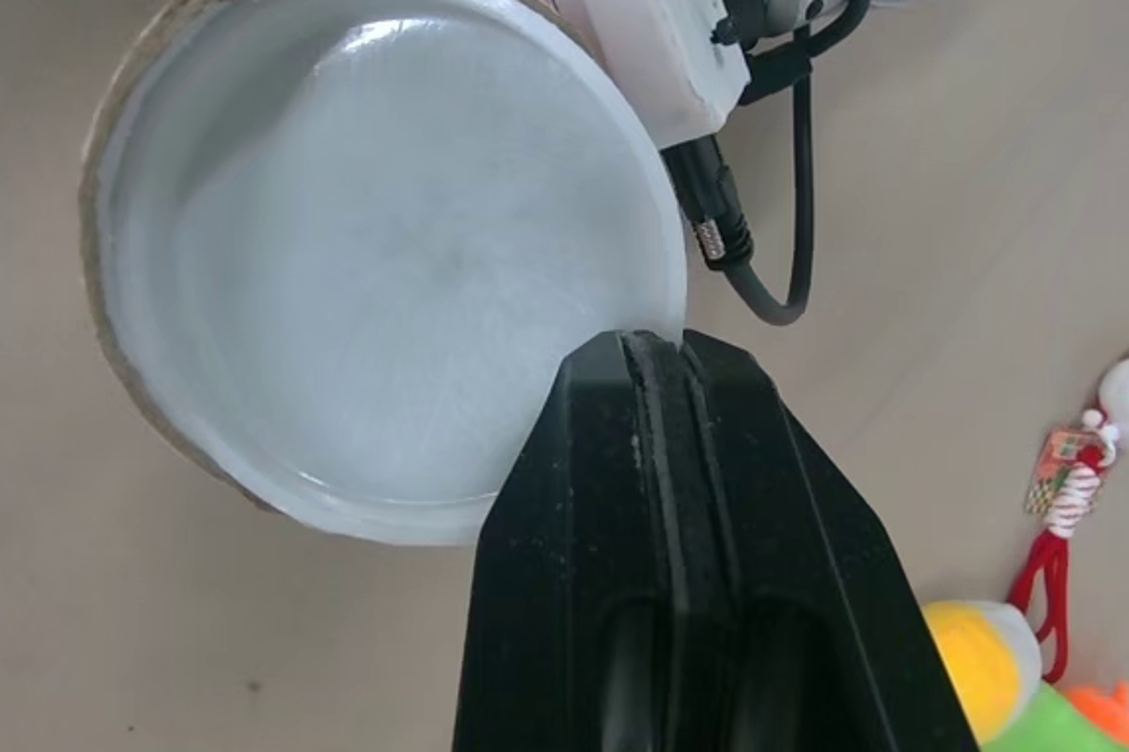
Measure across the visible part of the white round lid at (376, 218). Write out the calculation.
True span ≈ 7.0 cm
Edges: (161, 429), (566, 32)
Span in pixels = sqrt((566 - 161)^2 + (429 - 32)^2) = 567 px
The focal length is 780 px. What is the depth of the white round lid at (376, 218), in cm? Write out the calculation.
Distance from the camera = focal length * true span / span in pixels = 780 * 7.0 / 567 = 9.6 cm
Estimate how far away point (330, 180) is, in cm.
10.2
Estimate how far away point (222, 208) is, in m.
0.099
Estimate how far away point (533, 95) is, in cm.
9.8
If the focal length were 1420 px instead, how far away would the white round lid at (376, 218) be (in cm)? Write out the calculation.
Distance from the camera = focal length * true span / span in pixels = 1420 * 7.0 / 567 = 17.5 cm
